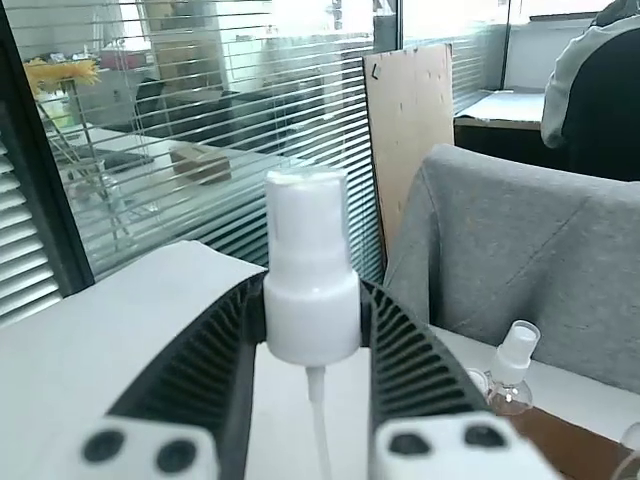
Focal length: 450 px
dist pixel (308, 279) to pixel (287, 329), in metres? Approx. 0.014 metres.
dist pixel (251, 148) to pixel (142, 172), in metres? Approx. 0.302 metres.
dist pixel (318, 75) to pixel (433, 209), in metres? Approx. 0.856 metres.
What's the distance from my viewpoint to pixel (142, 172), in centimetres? Approx. 88.9 centimetres.
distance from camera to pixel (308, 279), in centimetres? Approx. 11.9 centimetres.
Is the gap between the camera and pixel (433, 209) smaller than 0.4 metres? No.
